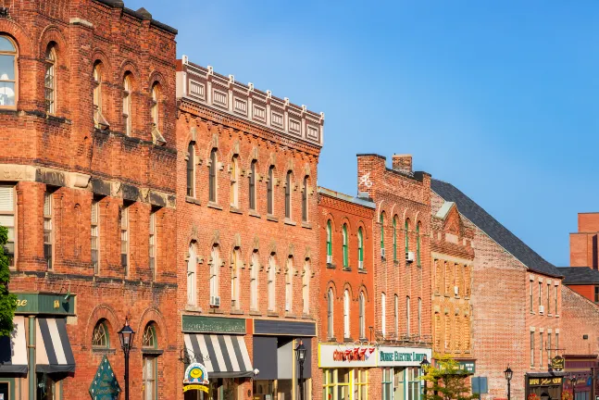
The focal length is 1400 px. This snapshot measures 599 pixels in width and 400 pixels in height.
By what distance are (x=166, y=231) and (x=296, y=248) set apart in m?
11.3

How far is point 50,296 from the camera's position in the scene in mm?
38469

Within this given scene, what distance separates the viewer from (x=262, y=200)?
53.4m

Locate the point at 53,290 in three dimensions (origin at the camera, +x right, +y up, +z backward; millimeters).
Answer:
(-6814, -2498, -38781)

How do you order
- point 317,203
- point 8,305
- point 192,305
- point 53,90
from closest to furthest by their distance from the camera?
point 8,305
point 53,90
point 192,305
point 317,203

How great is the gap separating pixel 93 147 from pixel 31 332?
6173 mm

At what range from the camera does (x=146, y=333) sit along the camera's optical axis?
44.7 meters

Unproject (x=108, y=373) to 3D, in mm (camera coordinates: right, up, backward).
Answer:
(-5647, -5140, -41500)

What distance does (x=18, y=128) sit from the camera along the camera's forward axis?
3844 centimetres

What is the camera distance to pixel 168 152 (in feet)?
150

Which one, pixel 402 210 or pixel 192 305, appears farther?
pixel 402 210

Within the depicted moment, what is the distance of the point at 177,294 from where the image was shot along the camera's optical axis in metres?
46.3

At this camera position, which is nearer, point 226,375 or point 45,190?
point 45,190

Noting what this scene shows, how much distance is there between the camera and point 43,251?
3862 cm

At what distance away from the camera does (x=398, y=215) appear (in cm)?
6719

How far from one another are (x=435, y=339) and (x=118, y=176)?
33.7m

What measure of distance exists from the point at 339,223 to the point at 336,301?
11.0ft

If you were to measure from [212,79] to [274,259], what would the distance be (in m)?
8.68

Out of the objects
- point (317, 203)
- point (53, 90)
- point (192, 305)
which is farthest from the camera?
point (317, 203)

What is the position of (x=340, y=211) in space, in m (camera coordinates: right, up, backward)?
(1.76, -0.50, -60.44)

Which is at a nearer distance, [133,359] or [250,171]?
[133,359]

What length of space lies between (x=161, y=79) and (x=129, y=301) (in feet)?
24.5

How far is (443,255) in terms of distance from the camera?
74250mm
